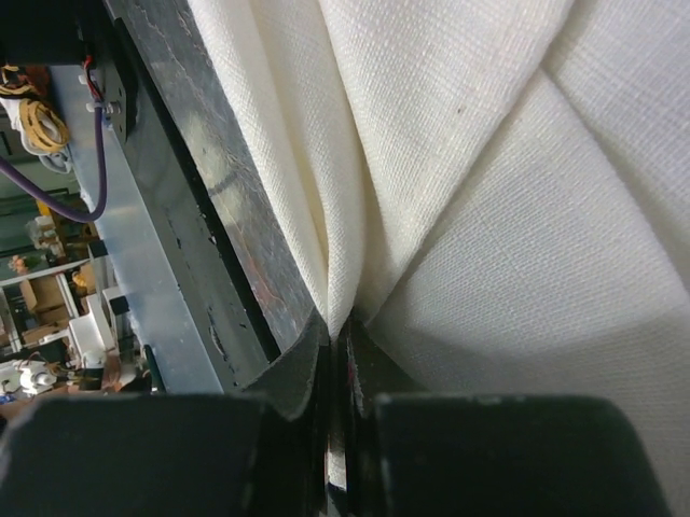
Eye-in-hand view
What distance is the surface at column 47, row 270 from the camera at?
Estimated at 281.8 centimeters.

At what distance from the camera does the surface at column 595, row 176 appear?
The surface at column 595, row 176 sits about 7.4 centimeters away.

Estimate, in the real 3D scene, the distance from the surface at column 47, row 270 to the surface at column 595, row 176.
I get 341.9 centimeters.

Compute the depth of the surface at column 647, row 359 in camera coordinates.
The depth is 7.6 centimeters.

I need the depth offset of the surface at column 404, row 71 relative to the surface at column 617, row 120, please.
About 2.1 centimeters further away.

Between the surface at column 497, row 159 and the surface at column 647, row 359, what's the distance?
Roughly 4.7 centimeters in a straight line.

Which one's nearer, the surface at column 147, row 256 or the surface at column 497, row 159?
The surface at column 497, row 159, by the look of it.

